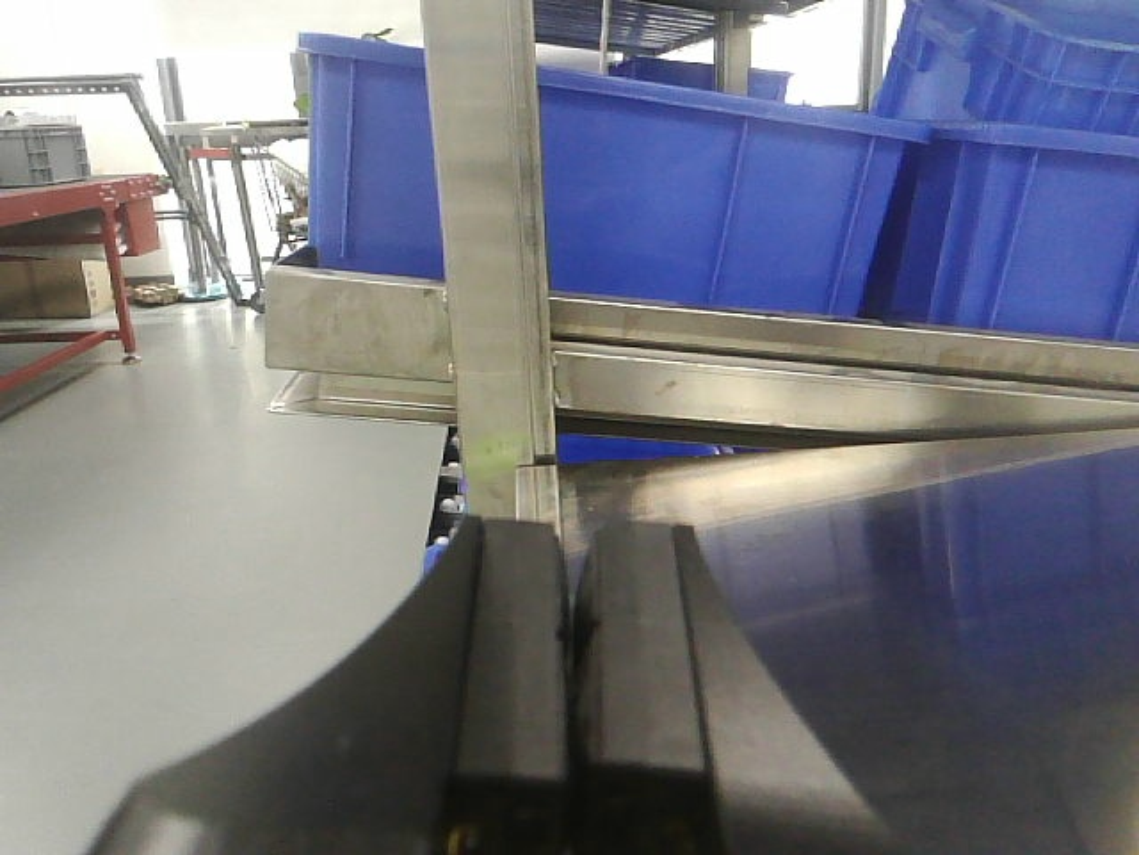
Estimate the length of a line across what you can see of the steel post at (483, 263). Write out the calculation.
Physical span ~ 6.0 cm
Edge pixels: (446, 266), (545, 260)
Span in the image = sqrt((545 - 446)**2 + (266 - 260)**2) = 99 px
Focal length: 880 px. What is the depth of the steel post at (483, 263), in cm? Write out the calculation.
Distance from the camera = focal length * physical span / span in the image = 880 * 6.0 / 99 = 53.3 cm
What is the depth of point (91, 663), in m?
1.455
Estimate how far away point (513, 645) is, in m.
0.087
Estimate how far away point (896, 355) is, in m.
0.616
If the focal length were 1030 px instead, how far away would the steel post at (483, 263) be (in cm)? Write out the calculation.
Distance from the camera = focal length * physical span / span in the image = 1030 * 6.0 / 99 = 62.4 cm
